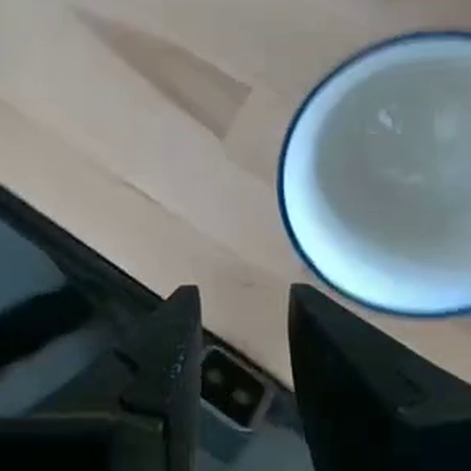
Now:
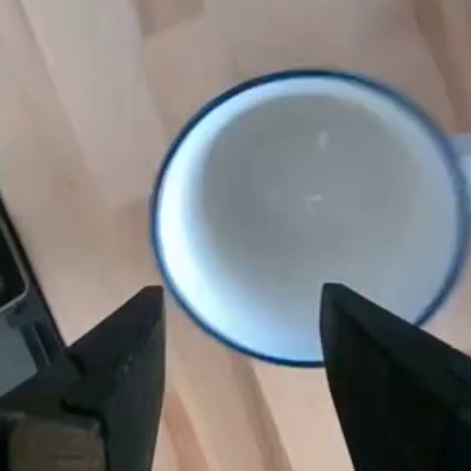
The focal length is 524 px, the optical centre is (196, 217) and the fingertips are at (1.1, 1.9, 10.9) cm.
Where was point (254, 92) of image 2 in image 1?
[315, 107]
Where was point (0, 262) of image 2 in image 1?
[233, 376]
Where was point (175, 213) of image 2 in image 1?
[312, 233]
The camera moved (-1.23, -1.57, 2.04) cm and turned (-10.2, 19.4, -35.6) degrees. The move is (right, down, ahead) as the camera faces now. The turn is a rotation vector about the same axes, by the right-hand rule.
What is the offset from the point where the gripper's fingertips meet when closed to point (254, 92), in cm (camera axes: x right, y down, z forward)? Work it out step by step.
Match in image 1: (315, 107)
Lens distortion: small
With the camera's turn undone = (315, 107) rotated by (10.2, -19.4, 35.6) degrees = (218, 55)
Parallax in y = 55 − 92 = -37 px
Pixels from centre = 55 − 217 = -162 px
Depth = (focal length × move down − pixels from centre × move ahead) ÷ parallax = (524 × (-1.57) − (-162) × 2.04) ÷ (-37) = (-822.68 − (-330.48)) ÷ (-37) = -492.2 ÷ (-37) = 13.3 cm
Right of the camera = (x − centre x) × depth ÷ focal length = (254 − 196) × 13.3 ÷ 524 = 1.5 cm
Down from the camera = (y − centre y) × depth ÷ focal length = (92 − 217) × 13.3 ÷ 524 = -3.2 cm
From the fingertips = (right, down, depth) − fingertips = (1.5, -3.2, 13.3) − (1.1, 1.9, 10.9) = (0.4, -5.1, 2.4) cm
Between the fingers? no
